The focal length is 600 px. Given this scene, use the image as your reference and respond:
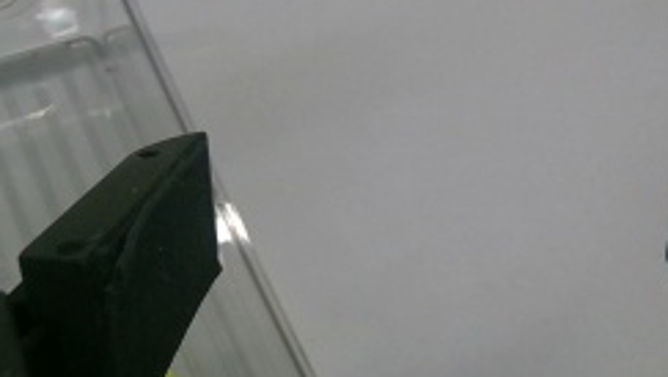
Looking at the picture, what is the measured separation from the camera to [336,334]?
22.0 cm

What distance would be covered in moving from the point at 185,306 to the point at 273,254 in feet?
0.44

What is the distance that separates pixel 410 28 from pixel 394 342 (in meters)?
0.14

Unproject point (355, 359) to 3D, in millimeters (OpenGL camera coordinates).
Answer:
(8, -61, -218)

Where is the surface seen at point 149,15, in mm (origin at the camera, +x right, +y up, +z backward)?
(-74, 70, -243)

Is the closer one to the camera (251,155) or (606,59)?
(251,155)

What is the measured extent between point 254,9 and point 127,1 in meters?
0.05

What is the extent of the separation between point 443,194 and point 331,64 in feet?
0.24

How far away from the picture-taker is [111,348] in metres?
0.07

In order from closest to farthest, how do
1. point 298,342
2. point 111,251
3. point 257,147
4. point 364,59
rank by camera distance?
point 111,251 < point 298,342 < point 257,147 < point 364,59

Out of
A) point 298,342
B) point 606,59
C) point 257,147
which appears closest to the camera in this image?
point 298,342

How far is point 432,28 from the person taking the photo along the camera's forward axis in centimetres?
27.2

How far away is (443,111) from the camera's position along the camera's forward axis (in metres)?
0.26

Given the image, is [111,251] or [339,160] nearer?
[111,251]

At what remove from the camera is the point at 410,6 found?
27.3 cm

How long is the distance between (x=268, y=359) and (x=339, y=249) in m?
0.05

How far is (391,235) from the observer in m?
0.24

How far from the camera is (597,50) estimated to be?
291 mm

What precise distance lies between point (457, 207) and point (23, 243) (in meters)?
0.16

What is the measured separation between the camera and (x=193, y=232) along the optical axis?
3.68 inches

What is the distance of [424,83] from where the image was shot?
26.1cm

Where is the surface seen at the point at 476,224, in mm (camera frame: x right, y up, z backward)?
(60, -15, -245)
